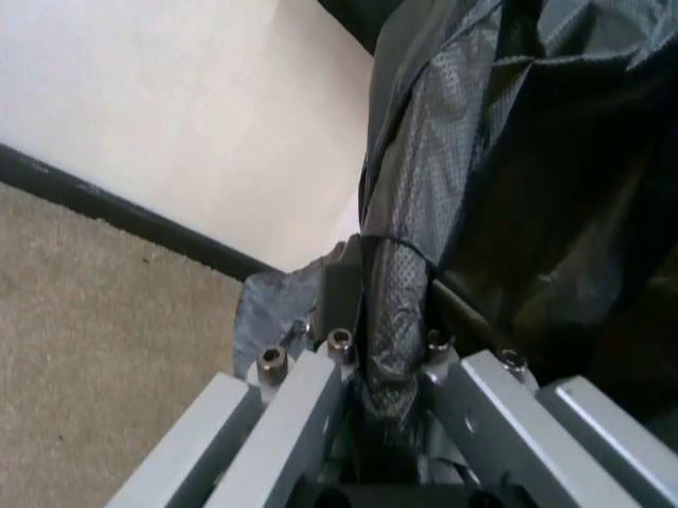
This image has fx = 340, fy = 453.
Quick one: depth of the point at <173, 405>? In millimetres, please. No need to be exact.
=> Its depth is about 495 millimeters.
Say the depth of the point at <123, 140>. In millimetres, please. No need to be exact.
=> The point at <123, 140> sits about 457 millimeters away.
I'd like to know which is nearer the camera: the point at <305, 207> or the point at <222, 128>.
=> The point at <222, 128> sits closer.
What depth would a depth sensor at the camera report for the point at <372, 26>? In millimetres, please. No need to be exact.
=> That's 340 millimeters.
